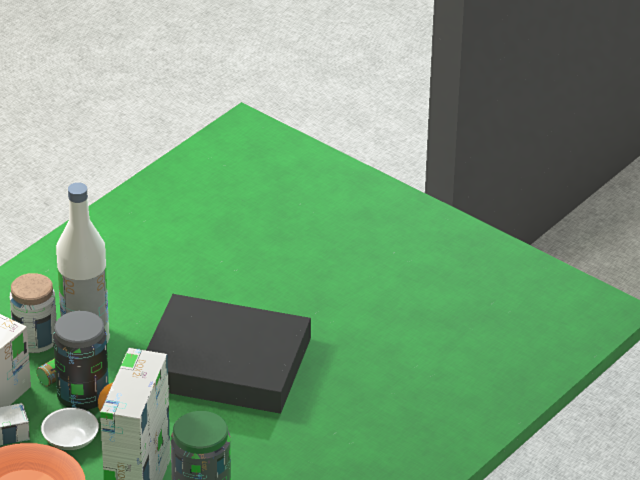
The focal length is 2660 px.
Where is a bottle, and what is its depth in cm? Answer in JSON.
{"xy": [82, 261], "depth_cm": 411.6}
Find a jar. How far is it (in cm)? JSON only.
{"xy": [34, 309], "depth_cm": 416.7}
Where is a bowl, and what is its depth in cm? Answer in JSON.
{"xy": [70, 428], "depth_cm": 408.7}
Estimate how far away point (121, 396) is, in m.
3.834
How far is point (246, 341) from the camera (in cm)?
418.9
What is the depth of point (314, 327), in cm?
428.9
